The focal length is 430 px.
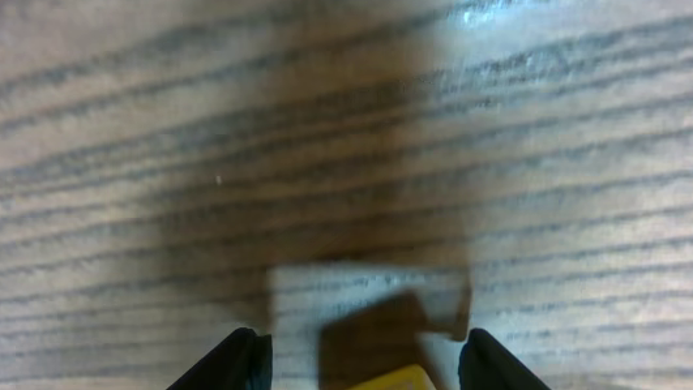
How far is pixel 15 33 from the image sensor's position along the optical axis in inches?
3.40

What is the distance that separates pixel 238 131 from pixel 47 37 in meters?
0.042

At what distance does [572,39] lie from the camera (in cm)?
8.0

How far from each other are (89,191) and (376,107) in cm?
6.7

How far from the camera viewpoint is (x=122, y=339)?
107 millimetres

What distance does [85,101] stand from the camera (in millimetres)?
89

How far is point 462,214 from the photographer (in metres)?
0.092

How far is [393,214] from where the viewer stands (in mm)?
92

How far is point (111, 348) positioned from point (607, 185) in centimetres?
12.4

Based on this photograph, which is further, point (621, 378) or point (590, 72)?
point (621, 378)

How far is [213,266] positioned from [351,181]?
3.9 centimetres

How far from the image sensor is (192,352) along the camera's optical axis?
10.7cm

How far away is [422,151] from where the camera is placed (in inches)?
3.47

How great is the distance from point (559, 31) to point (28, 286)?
0.132 m

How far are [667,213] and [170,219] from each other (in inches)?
4.28

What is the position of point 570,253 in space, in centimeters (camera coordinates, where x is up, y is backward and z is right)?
(-1.3, -9.3, 5.0)

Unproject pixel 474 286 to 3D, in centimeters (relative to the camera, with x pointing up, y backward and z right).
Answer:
(-2.1, -9.7, 2.9)

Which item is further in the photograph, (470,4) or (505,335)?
(505,335)

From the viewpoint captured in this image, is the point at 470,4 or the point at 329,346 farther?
the point at 329,346

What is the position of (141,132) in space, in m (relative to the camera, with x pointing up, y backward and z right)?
(0.013, -0.090, -0.043)

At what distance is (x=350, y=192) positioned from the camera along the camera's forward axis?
9.1 centimetres
